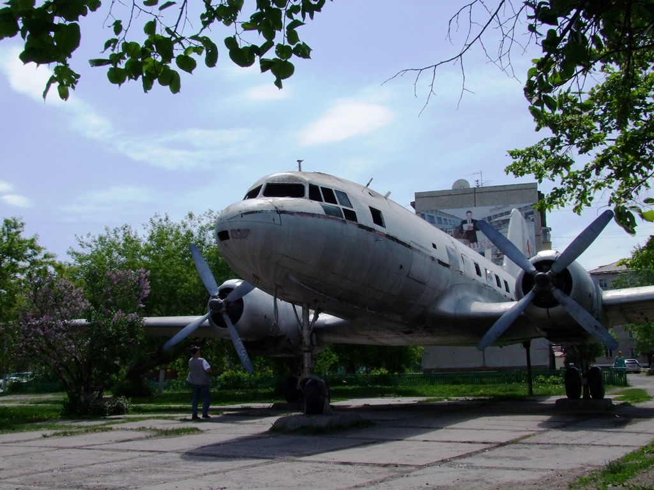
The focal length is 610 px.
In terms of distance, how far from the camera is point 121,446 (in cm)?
855

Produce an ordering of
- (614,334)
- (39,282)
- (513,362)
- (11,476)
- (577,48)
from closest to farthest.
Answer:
(577,48) < (11,476) < (39,282) < (513,362) < (614,334)

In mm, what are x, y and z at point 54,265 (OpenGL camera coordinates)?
(-12744, -971, -28453)

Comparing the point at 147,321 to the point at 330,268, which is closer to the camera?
the point at 330,268

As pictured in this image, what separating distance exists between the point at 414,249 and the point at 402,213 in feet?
3.31

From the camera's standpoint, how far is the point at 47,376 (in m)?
43.2

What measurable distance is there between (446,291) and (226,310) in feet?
17.2

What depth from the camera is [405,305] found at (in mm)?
13047

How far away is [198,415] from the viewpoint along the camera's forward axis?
46.6ft

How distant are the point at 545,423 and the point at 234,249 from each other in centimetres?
601

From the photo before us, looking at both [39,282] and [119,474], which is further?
[39,282]

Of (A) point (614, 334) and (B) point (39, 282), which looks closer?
(B) point (39, 282)

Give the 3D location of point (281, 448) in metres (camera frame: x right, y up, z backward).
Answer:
(-0.59, -2.66, -7.91)

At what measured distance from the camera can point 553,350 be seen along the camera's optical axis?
5091cm

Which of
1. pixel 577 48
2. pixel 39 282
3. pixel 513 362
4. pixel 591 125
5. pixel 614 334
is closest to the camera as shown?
pixel 577 48

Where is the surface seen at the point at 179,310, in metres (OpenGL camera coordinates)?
(-7.16, -3.19, -29.59)

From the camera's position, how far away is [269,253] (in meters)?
9.99

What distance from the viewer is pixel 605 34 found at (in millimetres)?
5320

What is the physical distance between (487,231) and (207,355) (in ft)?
63.7

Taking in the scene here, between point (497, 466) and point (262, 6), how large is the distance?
16.3 feet

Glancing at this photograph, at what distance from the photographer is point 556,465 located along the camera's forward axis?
6219 millimetres

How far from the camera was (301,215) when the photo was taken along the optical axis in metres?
10.2

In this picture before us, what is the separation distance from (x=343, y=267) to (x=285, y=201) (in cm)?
167
